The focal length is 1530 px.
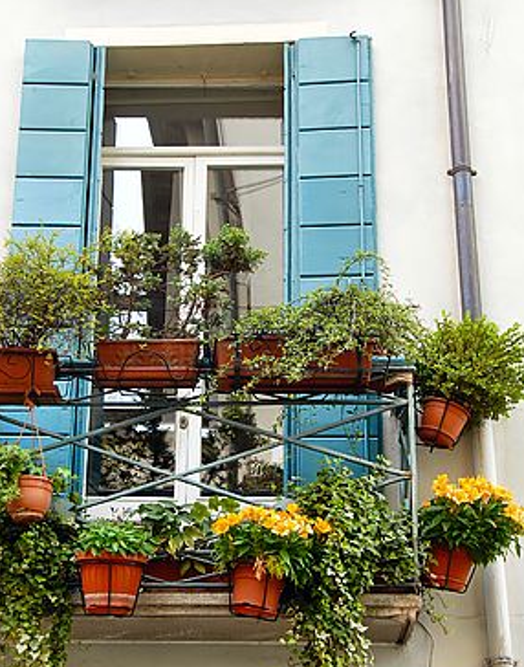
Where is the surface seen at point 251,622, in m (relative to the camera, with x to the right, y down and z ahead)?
(-0.04, 1.09, 5.76)

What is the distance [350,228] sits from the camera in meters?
6.72

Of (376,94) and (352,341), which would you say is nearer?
(352,341)

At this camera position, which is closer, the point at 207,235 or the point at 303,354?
the point at 303,354

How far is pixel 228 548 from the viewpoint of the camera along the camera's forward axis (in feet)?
17.9

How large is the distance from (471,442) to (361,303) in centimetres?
83

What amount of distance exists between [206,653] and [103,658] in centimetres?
41

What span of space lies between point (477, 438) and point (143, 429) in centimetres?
146

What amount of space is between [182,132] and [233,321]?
1.54m

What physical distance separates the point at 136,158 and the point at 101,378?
5.78 ft

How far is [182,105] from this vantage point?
7565 millimetres

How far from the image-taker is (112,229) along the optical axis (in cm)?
717

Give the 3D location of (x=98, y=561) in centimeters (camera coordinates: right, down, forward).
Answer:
(-59, 82, 544)

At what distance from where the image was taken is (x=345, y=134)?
6.94 metres

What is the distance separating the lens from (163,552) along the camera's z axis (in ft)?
18.7

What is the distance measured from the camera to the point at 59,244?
265 inches

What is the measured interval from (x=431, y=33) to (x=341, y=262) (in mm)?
1327

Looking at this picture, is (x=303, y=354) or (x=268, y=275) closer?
(x=303, y=354)

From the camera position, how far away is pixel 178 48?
7291 mm

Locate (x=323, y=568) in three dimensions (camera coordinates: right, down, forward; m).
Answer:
(0.22, 0.84, 5.45)

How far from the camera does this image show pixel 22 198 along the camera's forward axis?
22.4 feet
